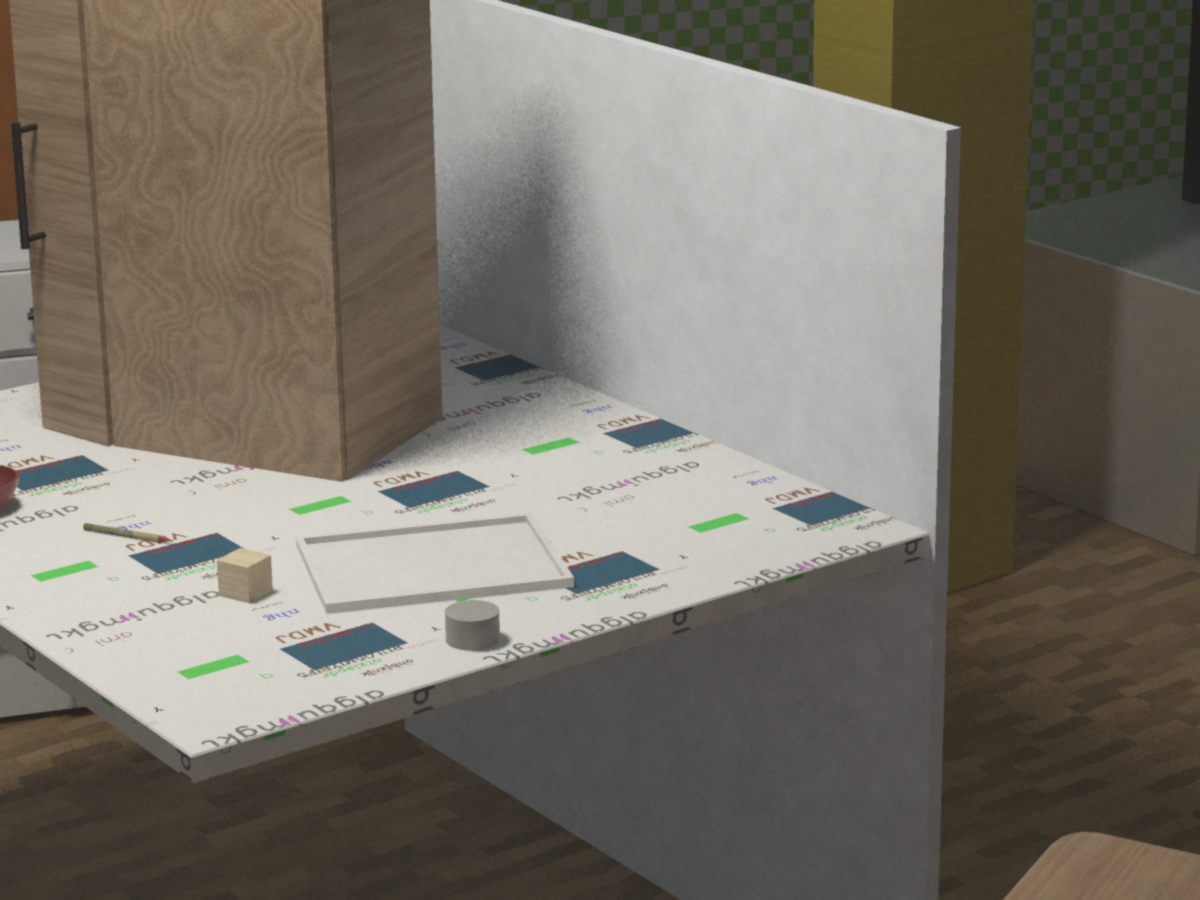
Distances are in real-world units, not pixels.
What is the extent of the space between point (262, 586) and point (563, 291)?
2.582 feet

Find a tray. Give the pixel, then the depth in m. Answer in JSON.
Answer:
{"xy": [431, 562], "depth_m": 3.315}

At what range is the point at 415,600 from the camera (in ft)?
10.539

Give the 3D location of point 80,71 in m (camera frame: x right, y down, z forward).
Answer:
(-0.597, -0.435, 3.529)

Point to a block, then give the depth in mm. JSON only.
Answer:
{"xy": [244, 575], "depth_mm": 3212}

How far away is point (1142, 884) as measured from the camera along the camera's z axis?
300.6 centimetres

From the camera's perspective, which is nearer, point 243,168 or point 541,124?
point 243,168

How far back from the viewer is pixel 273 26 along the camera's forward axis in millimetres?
3406

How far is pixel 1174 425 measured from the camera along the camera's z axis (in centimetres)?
500.9

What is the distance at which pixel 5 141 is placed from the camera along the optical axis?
213.03 inches

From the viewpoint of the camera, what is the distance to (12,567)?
332.3cm

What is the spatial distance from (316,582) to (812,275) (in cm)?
67.1

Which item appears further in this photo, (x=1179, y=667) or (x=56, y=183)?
(x=1179, y=667)

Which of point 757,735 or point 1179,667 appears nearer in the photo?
point 757,735

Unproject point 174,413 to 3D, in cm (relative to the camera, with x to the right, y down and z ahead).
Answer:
(-50.3, -4.3, 363.2)

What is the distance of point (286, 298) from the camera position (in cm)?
351.3

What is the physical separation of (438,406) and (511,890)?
66.8 cm

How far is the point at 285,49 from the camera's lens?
3.408 metres

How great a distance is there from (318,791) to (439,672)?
125.8 centimetres
